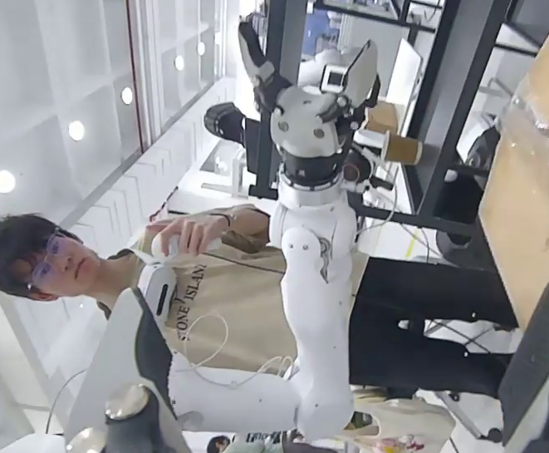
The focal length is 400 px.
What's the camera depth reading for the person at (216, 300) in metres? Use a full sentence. The picture puts the person at (216, 300) at a depth of 0.970 m.
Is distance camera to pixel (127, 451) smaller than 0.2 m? yes
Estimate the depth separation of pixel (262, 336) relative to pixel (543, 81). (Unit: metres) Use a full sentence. The extra depth of pixel (262, 336) over pixel (543, 81) is 0.634 m.
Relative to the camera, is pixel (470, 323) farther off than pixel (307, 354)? yes
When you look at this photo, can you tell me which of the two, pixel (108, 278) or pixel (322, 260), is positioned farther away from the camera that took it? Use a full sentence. Checking pixel (108, 278) against pixel (322, 260), the farther from the camera turns out to be pixel (108, 278).
